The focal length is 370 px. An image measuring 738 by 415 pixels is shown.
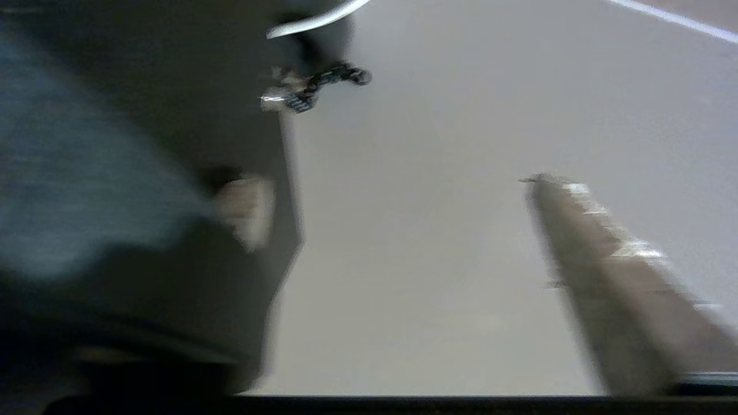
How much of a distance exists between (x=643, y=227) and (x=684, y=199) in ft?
0.147

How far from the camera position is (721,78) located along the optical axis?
34.3 centimetres

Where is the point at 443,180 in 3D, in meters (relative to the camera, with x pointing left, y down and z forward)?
(-0.078, -0.032, 0.399)

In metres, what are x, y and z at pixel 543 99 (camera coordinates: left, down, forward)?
(-0.176, -0.112, 0.373)

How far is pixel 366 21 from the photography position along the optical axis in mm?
398

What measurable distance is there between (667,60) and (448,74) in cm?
20.5

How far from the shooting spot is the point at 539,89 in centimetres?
37.3

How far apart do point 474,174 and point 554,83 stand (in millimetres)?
119

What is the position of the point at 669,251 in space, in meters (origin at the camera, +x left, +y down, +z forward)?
(-0.297, 0.041, 0.365)

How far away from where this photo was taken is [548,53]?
368 millimetres

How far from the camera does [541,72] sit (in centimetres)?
37.1

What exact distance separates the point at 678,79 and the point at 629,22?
0.071 meters

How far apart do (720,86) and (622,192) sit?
4.96 inches

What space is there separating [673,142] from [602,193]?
7.9cm

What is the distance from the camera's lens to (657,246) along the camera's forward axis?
1.206ft

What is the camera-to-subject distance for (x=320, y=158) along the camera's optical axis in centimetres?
42.1

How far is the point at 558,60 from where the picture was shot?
14.45 inches

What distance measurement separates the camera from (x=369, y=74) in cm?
40.1
